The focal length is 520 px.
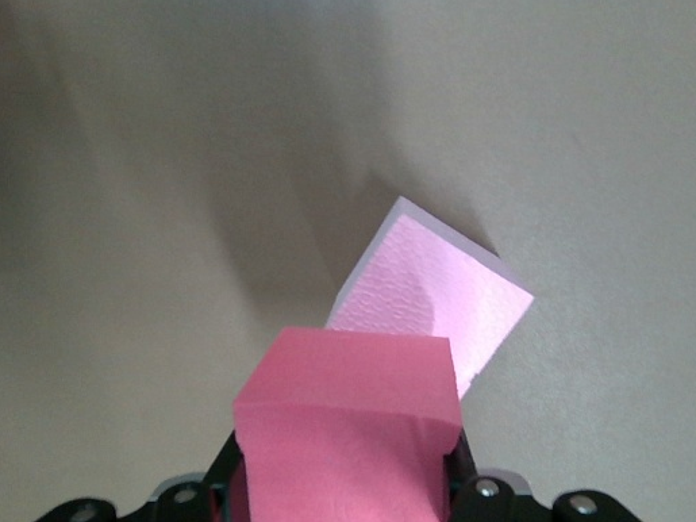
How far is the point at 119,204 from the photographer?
0.867 feet

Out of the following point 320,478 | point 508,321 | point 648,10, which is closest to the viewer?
point 320,478

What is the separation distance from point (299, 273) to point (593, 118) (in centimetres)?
15.7

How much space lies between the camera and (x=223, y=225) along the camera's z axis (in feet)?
0.854

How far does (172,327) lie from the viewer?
0.905 feet

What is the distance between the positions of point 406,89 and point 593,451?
20.7 cm

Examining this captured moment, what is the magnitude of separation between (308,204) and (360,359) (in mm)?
112

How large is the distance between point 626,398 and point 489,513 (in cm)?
19.0

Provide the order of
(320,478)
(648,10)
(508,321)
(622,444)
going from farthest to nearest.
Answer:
(622,444)
(648,10)
(508,321)
(320,478)

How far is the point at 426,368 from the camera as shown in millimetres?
155

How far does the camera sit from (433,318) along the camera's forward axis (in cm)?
19.4

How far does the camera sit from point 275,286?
26.5 cm

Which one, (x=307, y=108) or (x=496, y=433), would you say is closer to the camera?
(x=307, y=108)

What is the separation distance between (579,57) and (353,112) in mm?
105

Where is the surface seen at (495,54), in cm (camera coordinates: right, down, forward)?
(6.6, -9.3, 22.8)

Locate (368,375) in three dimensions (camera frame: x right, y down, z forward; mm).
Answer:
(6, 32, 150)

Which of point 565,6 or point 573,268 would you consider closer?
point 565,6

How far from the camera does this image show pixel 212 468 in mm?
131

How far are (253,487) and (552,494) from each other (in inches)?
7.90

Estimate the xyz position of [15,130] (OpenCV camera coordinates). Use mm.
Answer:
(-161, -63, 261)

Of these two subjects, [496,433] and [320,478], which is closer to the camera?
[320,478]

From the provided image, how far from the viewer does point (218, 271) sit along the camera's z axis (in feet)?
0.873

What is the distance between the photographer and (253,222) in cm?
25.8
